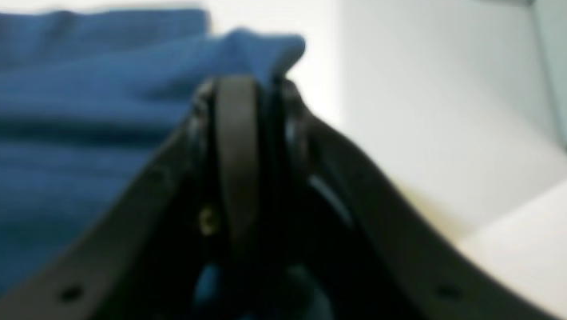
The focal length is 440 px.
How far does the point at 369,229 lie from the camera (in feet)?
0.233

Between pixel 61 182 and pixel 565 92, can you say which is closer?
pixel 61 182

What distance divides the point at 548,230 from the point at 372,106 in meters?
0.109

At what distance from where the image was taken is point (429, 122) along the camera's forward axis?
0.235m

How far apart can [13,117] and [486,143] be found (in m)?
0.227

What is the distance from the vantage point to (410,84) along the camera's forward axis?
24.1 centimetres

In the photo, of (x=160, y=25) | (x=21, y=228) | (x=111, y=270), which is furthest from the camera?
(x=160, y=25)

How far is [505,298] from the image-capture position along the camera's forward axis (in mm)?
59

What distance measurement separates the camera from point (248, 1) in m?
0.236

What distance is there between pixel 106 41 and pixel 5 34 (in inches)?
1.66

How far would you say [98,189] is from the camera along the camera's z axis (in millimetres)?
170

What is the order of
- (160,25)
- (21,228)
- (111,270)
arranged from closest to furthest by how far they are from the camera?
(111,270) → (21,228) → (160,25)

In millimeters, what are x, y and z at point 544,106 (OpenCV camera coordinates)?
(149, -31, 257)

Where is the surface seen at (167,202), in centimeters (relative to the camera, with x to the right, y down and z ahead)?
(-2.1, 0.8, 7.7)

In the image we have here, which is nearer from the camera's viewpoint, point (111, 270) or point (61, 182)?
point (111, 270)

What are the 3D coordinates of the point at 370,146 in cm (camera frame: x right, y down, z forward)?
(4.3, -0.7, 22.3)

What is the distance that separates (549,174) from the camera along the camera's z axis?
0.791 feet

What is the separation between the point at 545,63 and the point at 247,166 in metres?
0.242

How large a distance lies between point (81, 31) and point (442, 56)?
0.633 ft

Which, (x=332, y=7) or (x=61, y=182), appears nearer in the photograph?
(x=61, y=182)

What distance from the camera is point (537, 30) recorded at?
0.275 metres

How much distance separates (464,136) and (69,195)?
0.195m

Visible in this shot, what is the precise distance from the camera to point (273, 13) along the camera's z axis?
0.237m
